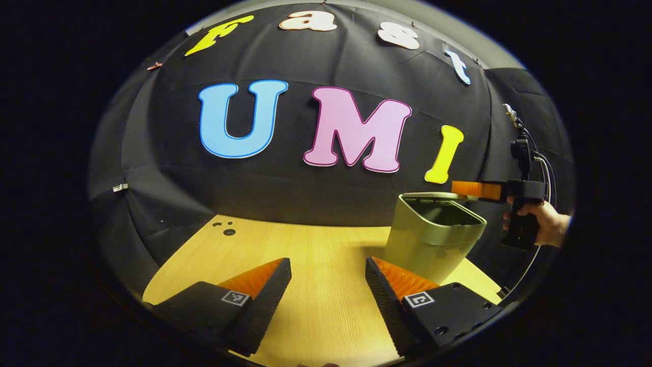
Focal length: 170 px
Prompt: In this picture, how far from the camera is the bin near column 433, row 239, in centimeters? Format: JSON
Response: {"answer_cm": 24.5}

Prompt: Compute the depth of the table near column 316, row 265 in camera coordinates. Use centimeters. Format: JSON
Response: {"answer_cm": 46.0}

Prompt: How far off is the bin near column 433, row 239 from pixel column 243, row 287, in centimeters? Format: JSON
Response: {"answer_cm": 30.4}

